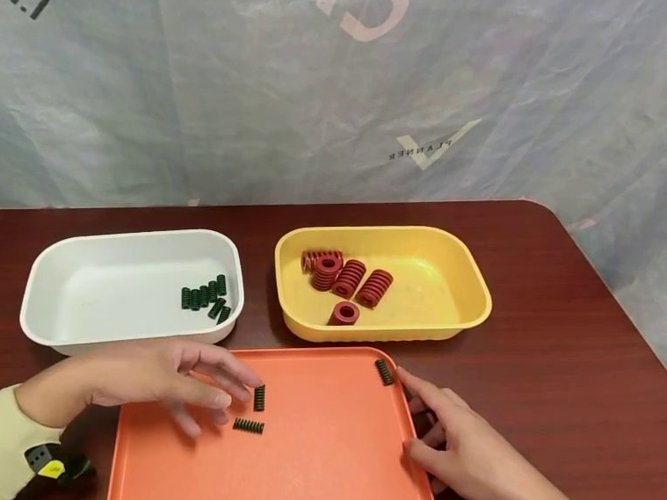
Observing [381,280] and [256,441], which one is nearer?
[256,441]

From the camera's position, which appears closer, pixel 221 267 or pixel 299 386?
pixel 299 386

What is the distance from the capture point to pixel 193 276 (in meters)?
0.520

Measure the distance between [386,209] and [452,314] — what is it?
0.230 metres

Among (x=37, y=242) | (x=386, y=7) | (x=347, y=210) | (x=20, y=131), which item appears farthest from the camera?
(x=347, y=210)

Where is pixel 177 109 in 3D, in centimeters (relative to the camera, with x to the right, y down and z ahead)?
(-17.4, -17.7, 45.2)

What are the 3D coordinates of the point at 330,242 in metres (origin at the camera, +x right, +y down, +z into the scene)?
(-0.004, -0.011, 0.575)

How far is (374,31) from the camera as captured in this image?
0.417 meters

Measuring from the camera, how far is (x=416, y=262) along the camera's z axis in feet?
1.988

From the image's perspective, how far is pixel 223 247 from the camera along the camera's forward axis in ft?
1.778

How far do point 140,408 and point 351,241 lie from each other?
353mm

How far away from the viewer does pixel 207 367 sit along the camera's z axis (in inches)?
15.26

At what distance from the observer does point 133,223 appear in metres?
0.592

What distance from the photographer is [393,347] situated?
520 millimetres

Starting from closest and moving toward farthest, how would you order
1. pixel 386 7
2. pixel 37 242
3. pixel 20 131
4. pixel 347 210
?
1. pixel 386 7
2. pixel 20 131
3. pixel 37 242
4. pixel 347 210

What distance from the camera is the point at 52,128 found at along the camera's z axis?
0.444 metres

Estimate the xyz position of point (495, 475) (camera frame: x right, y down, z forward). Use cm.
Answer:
(12.7, 20.0, 35.3)

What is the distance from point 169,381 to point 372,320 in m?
0.275

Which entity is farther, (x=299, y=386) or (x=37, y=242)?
(x=37, y=242)

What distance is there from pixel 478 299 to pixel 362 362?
6.38 inches

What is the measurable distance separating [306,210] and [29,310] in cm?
42.9

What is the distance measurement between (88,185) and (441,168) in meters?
0.508

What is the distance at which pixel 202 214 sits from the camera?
63.3cm
